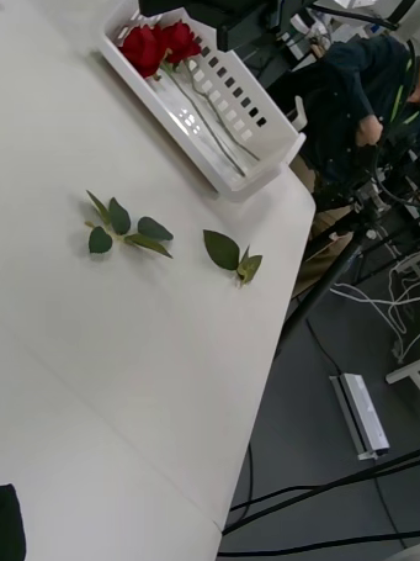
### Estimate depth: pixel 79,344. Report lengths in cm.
45.9 cm

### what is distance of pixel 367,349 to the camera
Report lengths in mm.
2872 mm

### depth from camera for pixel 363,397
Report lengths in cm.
231.5 cm

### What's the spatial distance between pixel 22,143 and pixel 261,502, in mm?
1460 mm

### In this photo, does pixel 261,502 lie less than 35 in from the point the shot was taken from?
no

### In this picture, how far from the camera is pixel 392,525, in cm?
211.1 cm

